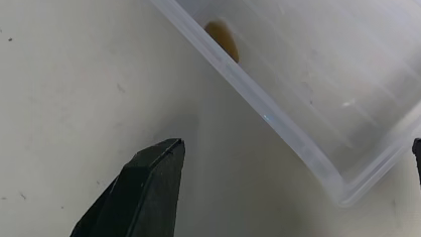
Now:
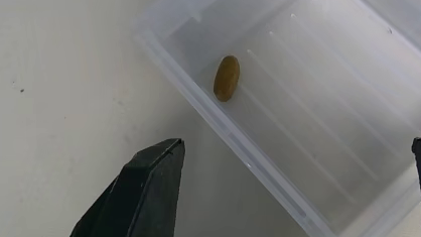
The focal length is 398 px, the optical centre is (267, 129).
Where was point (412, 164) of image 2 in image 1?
[411, 110]
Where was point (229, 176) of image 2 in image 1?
[227, 125]
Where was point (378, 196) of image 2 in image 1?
[377, 141]
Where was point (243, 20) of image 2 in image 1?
out of view
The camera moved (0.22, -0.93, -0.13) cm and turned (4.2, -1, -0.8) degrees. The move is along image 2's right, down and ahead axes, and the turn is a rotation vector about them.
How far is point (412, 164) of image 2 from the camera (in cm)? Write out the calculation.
In image 1: (411, 110)
Lens distortion: small
Without the rotation = (411, 110) rotated by (-4.2, 1, 0.8) degrees = (419, 141)
Parallax in y = 141 - 164 = -23 px
Pixels from centre = 141 - 129 = 12 px
Depth = (focal length * move down - pixels from centre * move ahead) / parallax = (398 * (-0.93) - 12 * (-0.13)) / (-23) = (-370.14 - (-1.56)) / (-23) = -368.58 / (-23) = 16.0 cm
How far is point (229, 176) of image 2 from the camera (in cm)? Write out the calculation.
In image 1: (227, 125)
Lens distortion: small
Without the rotation = (227, 125) rotated by (-4.2, 1, 0.8) degrees = (234, 154)
Parallax in y = 154 - 176 = -22 px
Pixels from centre = 154 - 129 = 25 px
Depth = (focal length * move down - pixels from centre * move ahead) / parallax = (398 * (-0.93) - 25 * (-0.13)) / (-22) = (-370.14 - (-3.25)) / (-22) = -366.89 / (-22) = 16.7 cm
